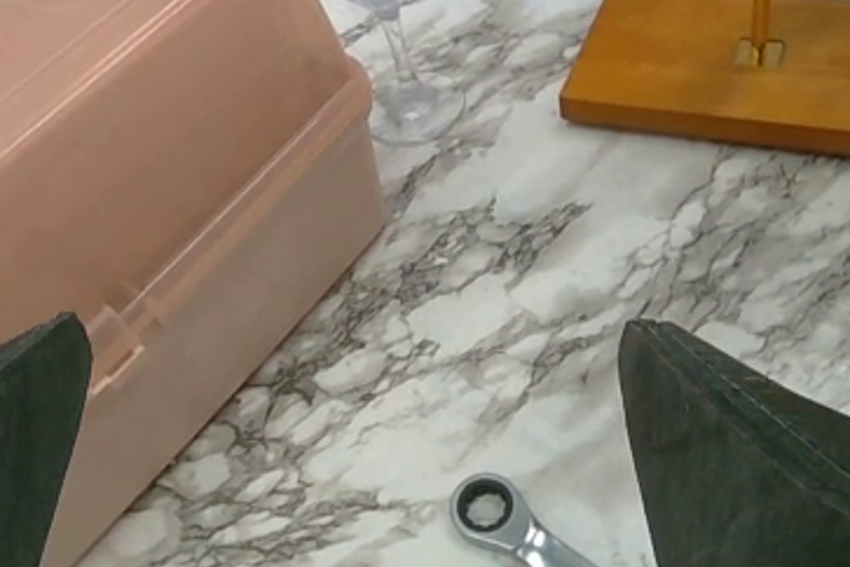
The left/right displacement of the box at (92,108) relative to the tool tip is 0.115 meters to the left.
From the viewpoint of this photo, the box is 0.365 meters away.
